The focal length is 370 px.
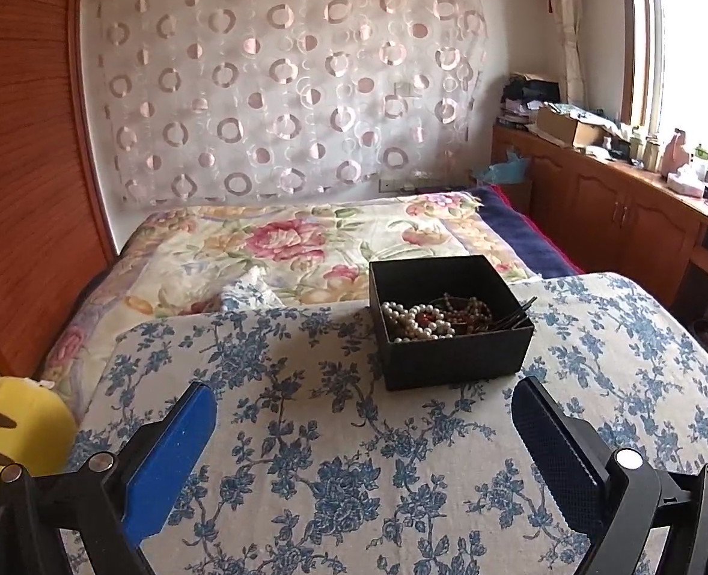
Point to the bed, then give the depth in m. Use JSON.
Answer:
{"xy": [636, 381], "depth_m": 0.283}

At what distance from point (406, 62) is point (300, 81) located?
0.610 meters

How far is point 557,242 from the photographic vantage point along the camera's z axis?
1697 millimetres

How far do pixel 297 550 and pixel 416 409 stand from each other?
15.0 cm

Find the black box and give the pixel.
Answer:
[450, 327]

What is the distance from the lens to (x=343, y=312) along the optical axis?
1.325ft

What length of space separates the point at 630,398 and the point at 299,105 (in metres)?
2.038

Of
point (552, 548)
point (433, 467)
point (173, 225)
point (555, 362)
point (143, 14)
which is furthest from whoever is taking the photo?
point (143, 14)

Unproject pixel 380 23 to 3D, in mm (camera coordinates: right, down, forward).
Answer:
(134, -1467, 1673)

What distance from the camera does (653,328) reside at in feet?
1.131

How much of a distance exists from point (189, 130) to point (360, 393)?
202.7 cm

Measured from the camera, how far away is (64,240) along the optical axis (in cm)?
85.9

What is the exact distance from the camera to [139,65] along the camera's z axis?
1540 millimetres

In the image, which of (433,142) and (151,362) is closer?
(151,362)

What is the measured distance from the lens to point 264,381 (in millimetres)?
323

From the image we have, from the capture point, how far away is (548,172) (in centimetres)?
168.4

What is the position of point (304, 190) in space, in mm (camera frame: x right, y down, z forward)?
(-297, -577, 2137)

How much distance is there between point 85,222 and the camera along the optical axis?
3.228ft

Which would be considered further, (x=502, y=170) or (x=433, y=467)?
(x=502, y=170)
